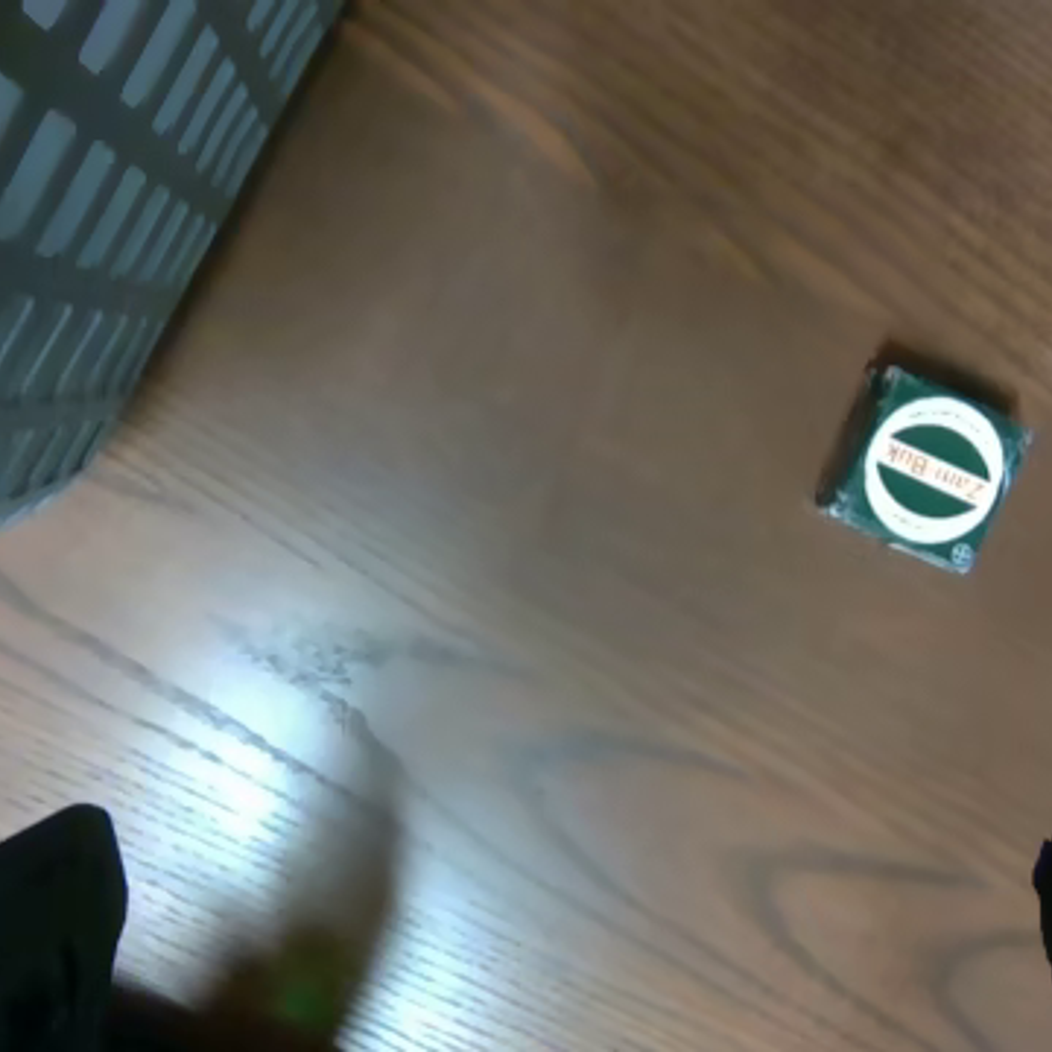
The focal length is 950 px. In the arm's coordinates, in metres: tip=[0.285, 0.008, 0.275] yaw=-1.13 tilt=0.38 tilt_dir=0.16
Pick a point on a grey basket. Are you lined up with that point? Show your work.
Grey basket: pixel (24, 141)
Going straight down, the gripper lands at: (491, 547)
Offset right in the image ≈ -0.091 m
Offset up in the image ≈ 0.097 m
Image right, in the arm's axes = (cos(yaw), sin(yaw)) = (cos(-1.13), sin(-1.13)) = (0.427, -0.904)
Image up, in the arm's axes = (-sin(yaw), cos(yaw)) = (0.904, 0.427)
Move = offset right × image right + offset up × image up = -0.091 × (0.427, -0.904) + 0.097 × (0.904, 0.427) = (0.049, 0.124) m
Goal = tip + move = (0.285, 0.008) + (0.049, 0.124) = (0.334, 0.132) m
Distance to move = √(0.049² + 0.124²) = 0.133 m
Lined up (within 0.02 m)? 0.133 ≥ 0.02, so no
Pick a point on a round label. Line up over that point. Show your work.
Round label: pixel (933, 454)
Going straight down, the gripper lands at: (491, 547)
Offset right in the image ≈ 0.168 m
Offset up in the image ≈ 0.040 m
Image right, in the arm's axes = (cos(yaw), sin(yaw)) = (cos(-1.13), sin(-1.13)) = (0.427, -0.904)
Image up, in the arm's axes = (-sin(yaw), cos(yaw)) = (0.904, 0.427)
Move = offset right × image right + offset up × image up = 0.168 × (0.427, -0.904) + 0.040 × (0.904, 0.427) = (0.108, -0.135) m
Goal = tip + move = (0.285, 0.008) + (0.108, -0.135) = (0.393, -0.127) m
Distance to move = √(0.108² + (-0.135)²) = 0.173 m
Lined up before the move (within 0.02 m)? 0.173 ≥ 0.02, so no
